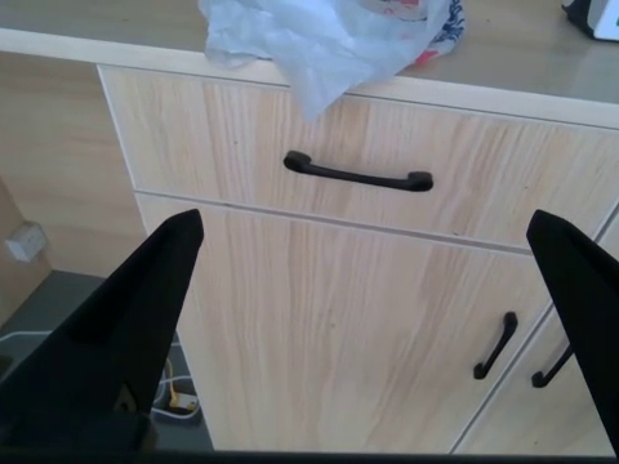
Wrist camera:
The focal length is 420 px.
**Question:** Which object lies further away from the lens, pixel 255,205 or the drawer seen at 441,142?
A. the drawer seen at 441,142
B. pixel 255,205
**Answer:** B. pixel 255,205

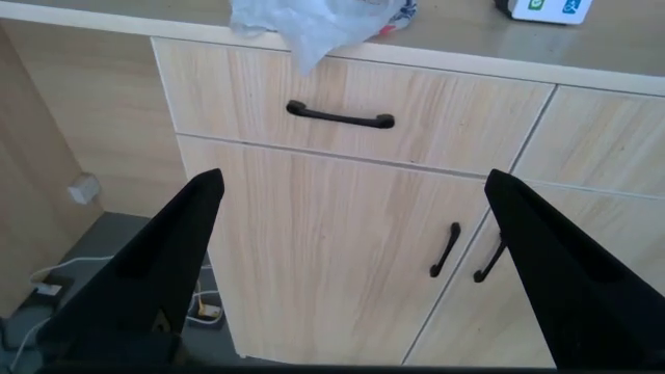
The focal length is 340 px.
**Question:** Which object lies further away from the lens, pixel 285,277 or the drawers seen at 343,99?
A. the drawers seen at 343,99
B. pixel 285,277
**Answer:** B. pixel 285,277

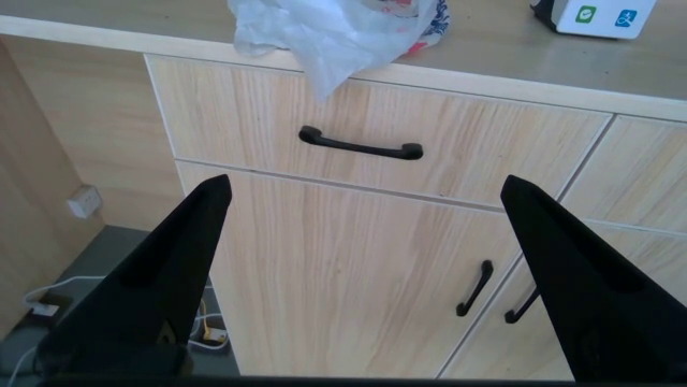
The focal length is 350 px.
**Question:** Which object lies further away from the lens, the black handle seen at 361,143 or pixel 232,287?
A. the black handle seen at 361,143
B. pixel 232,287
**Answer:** B. pixel 232,287

